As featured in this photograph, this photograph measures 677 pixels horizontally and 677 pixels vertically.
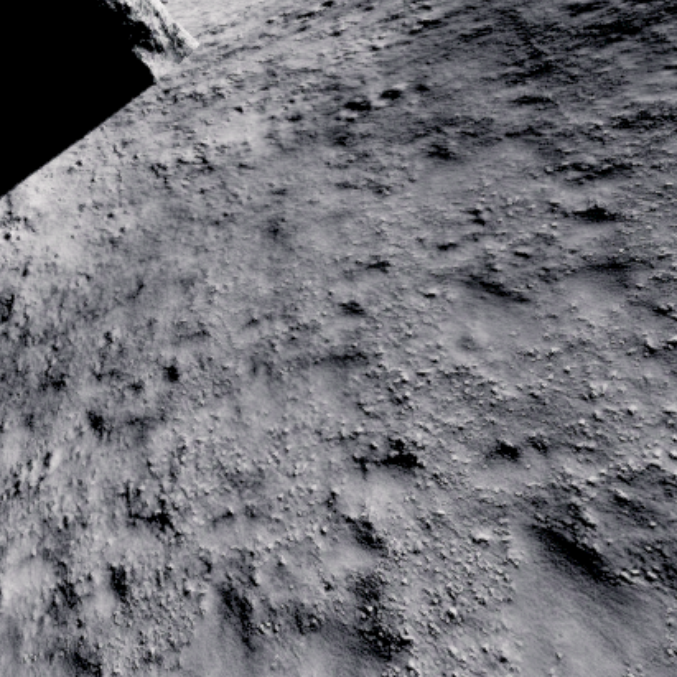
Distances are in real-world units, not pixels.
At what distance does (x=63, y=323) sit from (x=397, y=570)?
11983 mm

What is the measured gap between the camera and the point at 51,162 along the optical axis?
23740mm

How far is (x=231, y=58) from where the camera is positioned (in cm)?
2350

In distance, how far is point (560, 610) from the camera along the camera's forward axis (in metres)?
5.30

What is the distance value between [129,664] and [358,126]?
12.6 m

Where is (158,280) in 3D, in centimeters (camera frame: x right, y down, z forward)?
(-471, -152, 1346)

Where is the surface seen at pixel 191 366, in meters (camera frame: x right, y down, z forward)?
(-3.03, 0.56, 10.66)

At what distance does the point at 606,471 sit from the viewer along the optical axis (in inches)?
233

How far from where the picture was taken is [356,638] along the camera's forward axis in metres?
5.97

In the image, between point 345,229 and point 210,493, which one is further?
point 345,229

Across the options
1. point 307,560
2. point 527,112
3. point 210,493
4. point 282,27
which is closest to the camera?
point 307,560

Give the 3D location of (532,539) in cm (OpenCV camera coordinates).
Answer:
(206, 215, 582)

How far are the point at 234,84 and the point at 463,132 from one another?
1304 cm

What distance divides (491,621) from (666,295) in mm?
4485

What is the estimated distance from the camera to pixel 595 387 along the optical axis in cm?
655

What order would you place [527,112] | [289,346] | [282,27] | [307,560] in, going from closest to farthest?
[307,560]
[289,346]
[527,112]
[282,27]

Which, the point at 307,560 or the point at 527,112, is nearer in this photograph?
the point at 307,560

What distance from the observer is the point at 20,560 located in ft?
29.8

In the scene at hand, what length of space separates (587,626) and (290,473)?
4.14 metres

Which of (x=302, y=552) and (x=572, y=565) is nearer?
(x=572, y=565)

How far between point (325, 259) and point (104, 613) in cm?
728

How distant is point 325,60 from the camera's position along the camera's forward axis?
18.1 m

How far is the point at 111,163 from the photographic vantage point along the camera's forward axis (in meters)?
20.8
